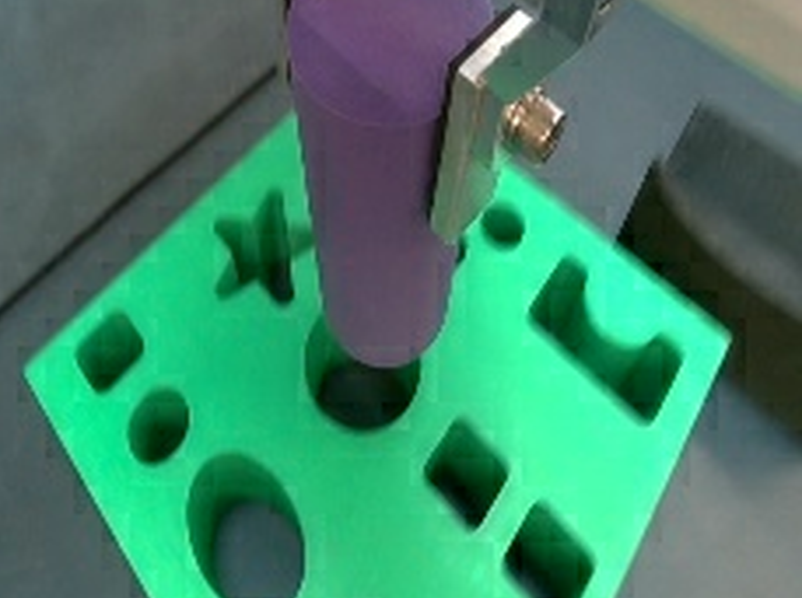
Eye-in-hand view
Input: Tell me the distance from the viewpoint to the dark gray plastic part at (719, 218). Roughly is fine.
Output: Around 33cm.
